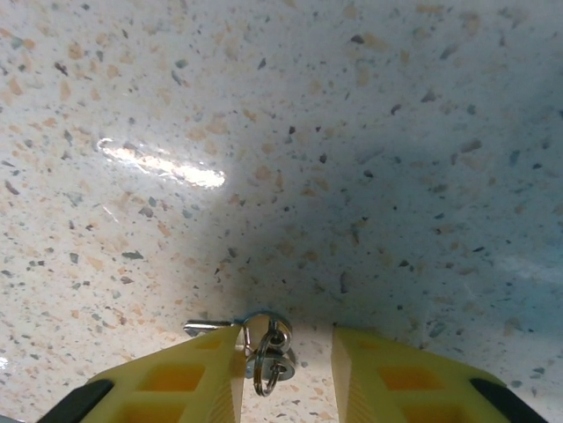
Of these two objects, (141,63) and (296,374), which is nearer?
(141,63)

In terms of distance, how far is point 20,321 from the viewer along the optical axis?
10.8 cm

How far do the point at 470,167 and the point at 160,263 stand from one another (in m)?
0.074

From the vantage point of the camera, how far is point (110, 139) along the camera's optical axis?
7.5 cm

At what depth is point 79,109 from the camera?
0.073m

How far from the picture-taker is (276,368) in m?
0.096

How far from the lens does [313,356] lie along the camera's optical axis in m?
0.095

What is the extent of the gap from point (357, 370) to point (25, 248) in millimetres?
92

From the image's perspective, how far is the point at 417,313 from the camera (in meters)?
0.083

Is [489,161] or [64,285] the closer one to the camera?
[489,161]

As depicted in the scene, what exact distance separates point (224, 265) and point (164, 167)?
27mm

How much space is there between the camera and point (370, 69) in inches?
2.41

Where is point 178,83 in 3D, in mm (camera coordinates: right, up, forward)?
(-21, 26, 68)

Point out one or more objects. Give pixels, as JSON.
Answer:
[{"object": "key", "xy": [208, 328]}]

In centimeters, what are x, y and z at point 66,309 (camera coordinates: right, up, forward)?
(-6.5, -2.8, 10.2)

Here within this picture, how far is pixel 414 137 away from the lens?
65 mm

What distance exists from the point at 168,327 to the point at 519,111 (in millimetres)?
98
